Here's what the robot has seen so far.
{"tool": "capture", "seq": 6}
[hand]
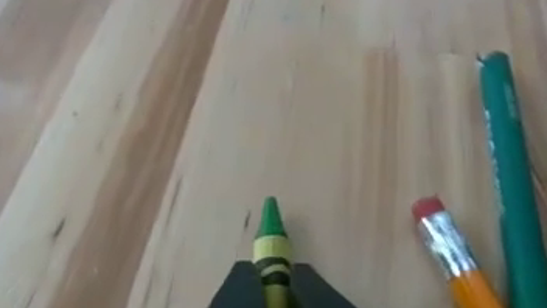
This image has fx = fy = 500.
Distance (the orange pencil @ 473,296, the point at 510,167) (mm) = 29
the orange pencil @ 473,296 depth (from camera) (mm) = 90
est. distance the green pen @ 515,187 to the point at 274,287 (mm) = 51
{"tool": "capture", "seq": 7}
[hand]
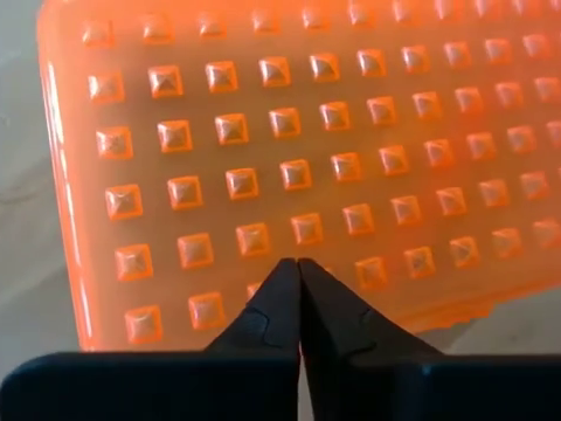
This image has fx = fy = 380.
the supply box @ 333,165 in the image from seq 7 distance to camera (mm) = 135
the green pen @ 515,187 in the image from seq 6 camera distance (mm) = 101
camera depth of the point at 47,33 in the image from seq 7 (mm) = 120
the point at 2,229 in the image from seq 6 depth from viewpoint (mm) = 109
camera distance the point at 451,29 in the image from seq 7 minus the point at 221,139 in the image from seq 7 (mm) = 22
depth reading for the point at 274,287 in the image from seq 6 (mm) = 93
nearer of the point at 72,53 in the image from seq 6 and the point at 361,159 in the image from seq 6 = point at 361,159 in the image from seq 6
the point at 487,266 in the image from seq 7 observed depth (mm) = 143
